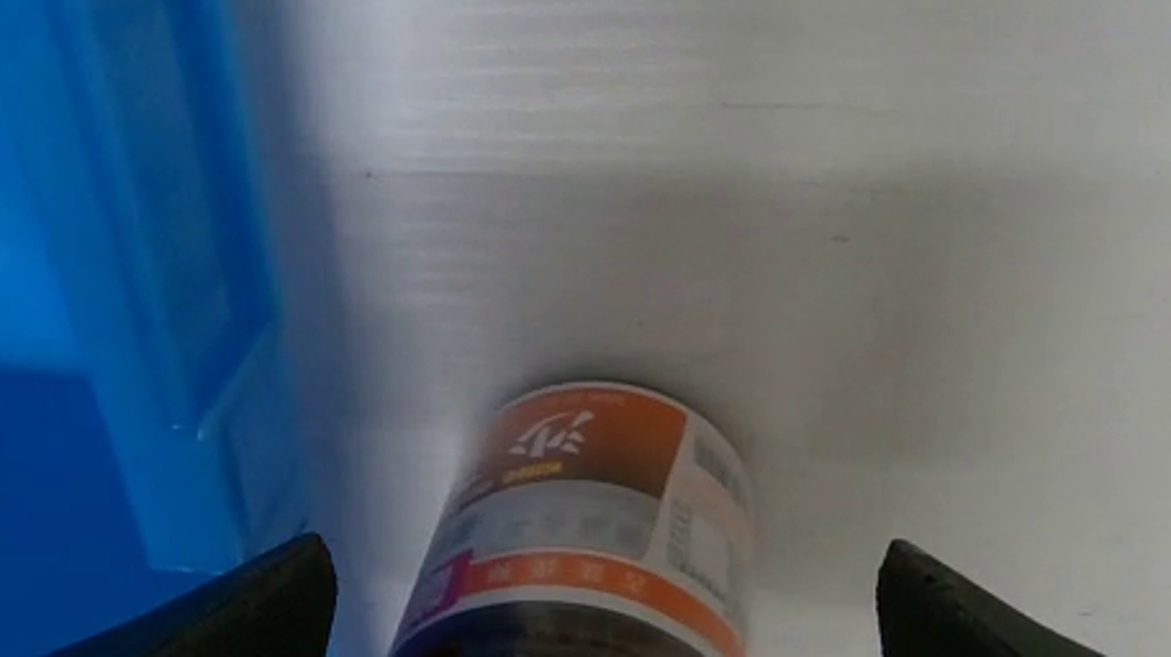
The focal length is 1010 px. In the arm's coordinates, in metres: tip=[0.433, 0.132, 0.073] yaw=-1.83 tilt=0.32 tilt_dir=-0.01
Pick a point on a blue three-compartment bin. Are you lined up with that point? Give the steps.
Blue three-compartment bin: at (29, 329)
Spot straight below the gripper: (602, 558)
Offset right in the picture ~ -0.123 m
Offset up in the picture ~ 0.006 m
Picture right, in the arm's axes = (cos(yaw), sin(yaw)) = (cos(-1.83), sin(-1.83)) = (-0.256, -0.967)
Picture up, in the arm's axes = (-sin(yaw), cos(yaw)) = (0.967, -0.256)
Move = offset right * picture right + offset up * picture up = -0.123 * (-0.256, -0.967) + 0.006 * (0.967, -0.256) = (0.037, 0.117) m
New position = tip + move = (0.433, 0.132) + (0.037, 0.117) = (0.470, 0.249) m
Length of the move = sqrt(0.037**2 + 0.117**2) = 0.123 m
Lined up (within 0.02 m)? 0.123 >= 0.02, so no
